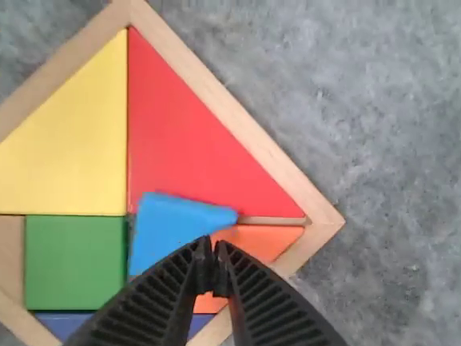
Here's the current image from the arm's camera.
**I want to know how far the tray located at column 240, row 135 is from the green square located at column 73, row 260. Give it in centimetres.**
around 7.9 centimetres

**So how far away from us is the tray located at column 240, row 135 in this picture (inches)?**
around 5.6 inches

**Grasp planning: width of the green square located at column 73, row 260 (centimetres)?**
around 3.6 centimetres

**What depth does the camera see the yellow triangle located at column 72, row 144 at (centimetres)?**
around 13.4 centimetres

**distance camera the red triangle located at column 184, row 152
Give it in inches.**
around 5.5 inches

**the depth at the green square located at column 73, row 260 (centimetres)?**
around 13.5 centimetres

